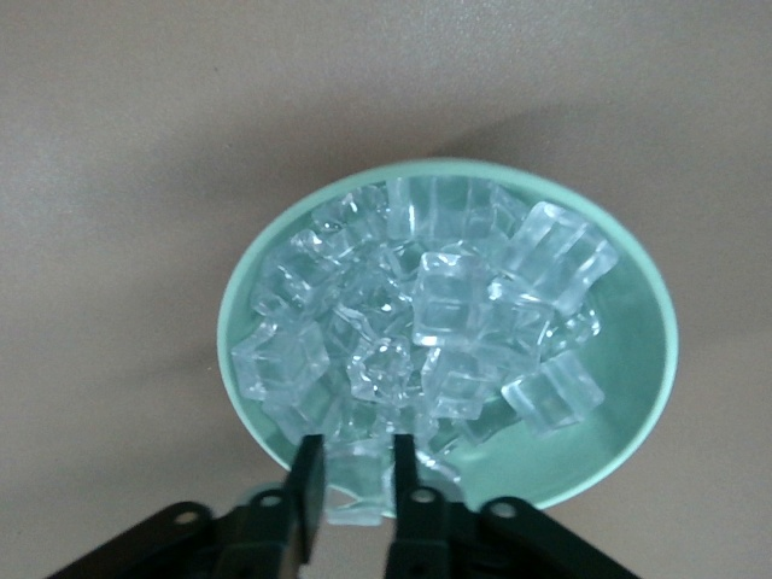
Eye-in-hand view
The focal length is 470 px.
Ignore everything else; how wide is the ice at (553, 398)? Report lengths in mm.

26mm.

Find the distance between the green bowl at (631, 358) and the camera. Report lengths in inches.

6in.

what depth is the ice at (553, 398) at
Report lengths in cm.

15cm.

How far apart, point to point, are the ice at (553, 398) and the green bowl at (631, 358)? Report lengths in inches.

1in.

